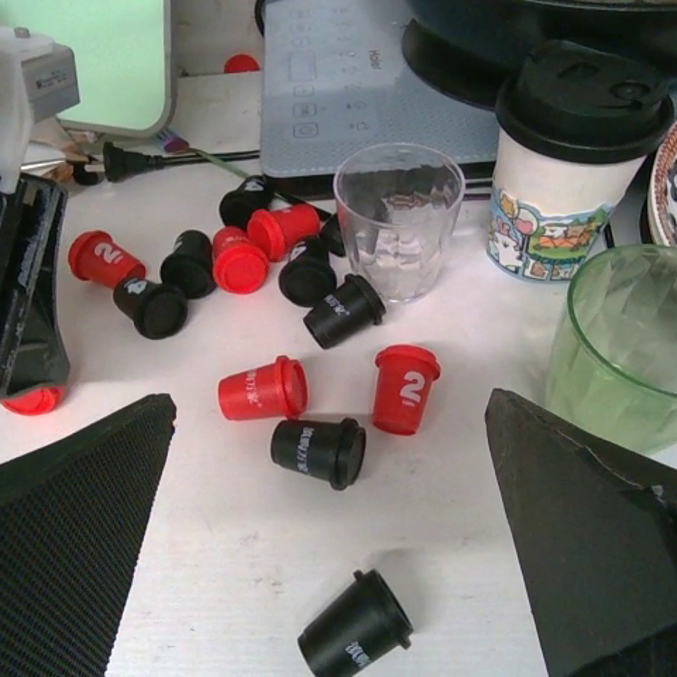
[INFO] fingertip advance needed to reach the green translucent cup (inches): 3.9
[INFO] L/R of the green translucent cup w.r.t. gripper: right
